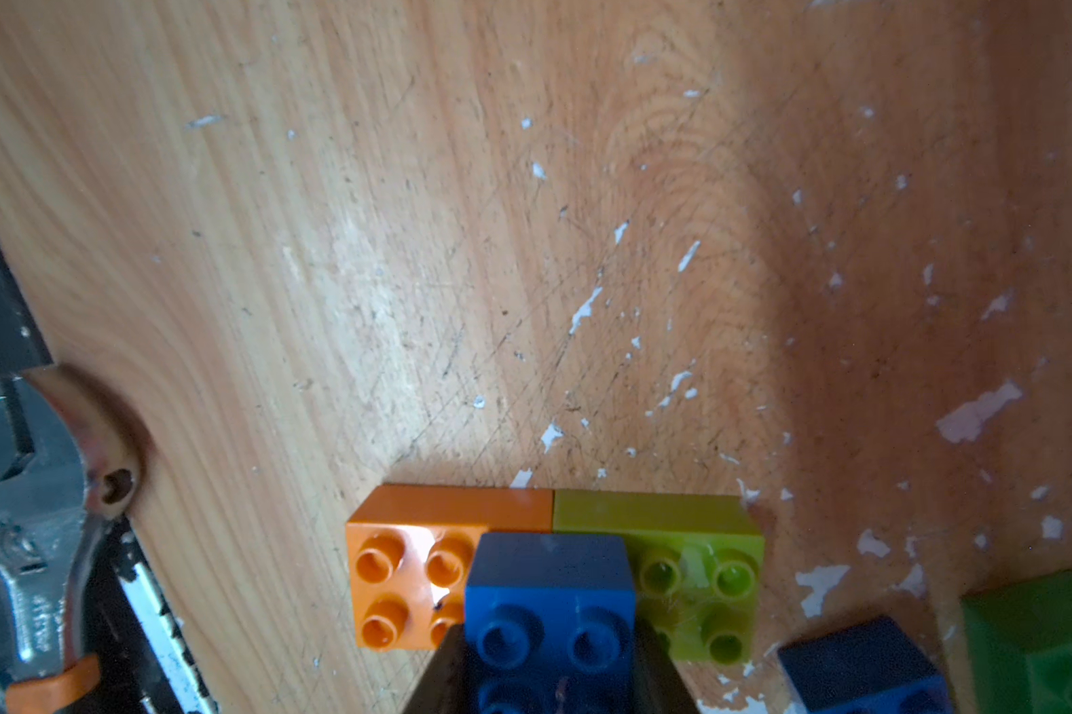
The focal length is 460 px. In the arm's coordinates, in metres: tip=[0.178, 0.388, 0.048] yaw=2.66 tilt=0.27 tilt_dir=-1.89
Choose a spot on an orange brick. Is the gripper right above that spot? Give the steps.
Orange brick: pixel (417, 529)
Spot straight below the gripper: (554, 650)
Offset right in the image ≈ -0.034 m
Offset up in the image ≈ 0.016 m
Image right, in the arm's axes = (cos(yaw), sin(yaw)) = (cos(2.66), sin(2.66)) = (-0.886, 0.463)
Image up, in the arm's axes = (-sin(yaw), cos(yaw)) = (-0.463, -0.886)
Move = offset right * image right + offset up * image up = -0.034 * (-0.886, 0.463) + 0.016 * (-0.463, -0.886) = (0.023, -0.030) m
Target = tip + move = (0.178, 0.388) + (0.023, -0.030) = (0.201, 0.358) m
Length of the move = sqrt(0.023^2 + (-0.030)^2) = 0.038 m
Lined up (within 0.02 m)? 0.038 >= 0.02, so no
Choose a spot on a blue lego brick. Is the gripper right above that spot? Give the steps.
Blue lego brick: pixel (870, 688)
Spot straight below the gripper: (554, 650)
Offset right in the image ≈ 0.075 m
Offset up in the image ≈ -0.019 m
Image right, in the arm's axes = (cos(yaw), sin(yaw)) = (cos(2.66), sin(2.66)) = (-0.886, 0.463)
Image up, in the arm's axes = (-sin(yaw), cos(yaw)) = (-0.463, -0.886)
Move = offset right * image right + offset up * image up = 0.075 * (-0.886, 0.463) + (-0.019) * (-0.463, -0.886) = (-0.058, 0.052) m
Target = tip + move = (0.178, 0.388) + (-0.058, 0.052) = (0.120, 0.440) m
Length of the move = sqrt((-0.058)^2 + 0.052^2) = 0.078 m
Lined up (within 0.02 m)? 0.078 >= 0.02, so no
